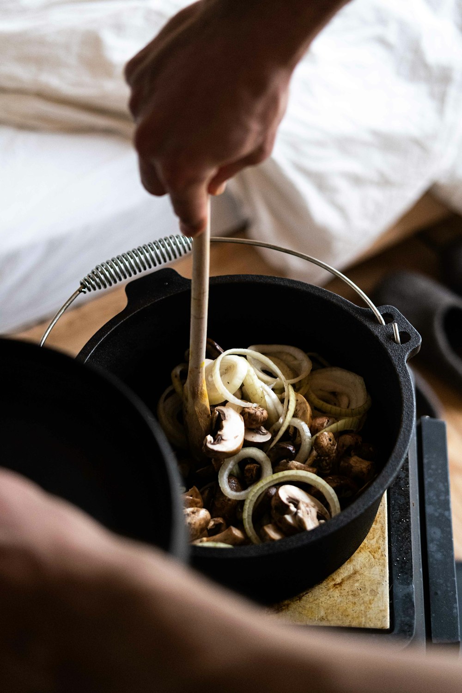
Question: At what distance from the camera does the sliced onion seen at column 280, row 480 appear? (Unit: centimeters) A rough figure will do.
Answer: About 67 cm

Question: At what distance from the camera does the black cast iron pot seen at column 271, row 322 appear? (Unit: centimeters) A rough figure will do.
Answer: About 76 cm

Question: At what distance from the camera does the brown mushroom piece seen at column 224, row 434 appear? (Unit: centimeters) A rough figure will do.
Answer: About 67 cm

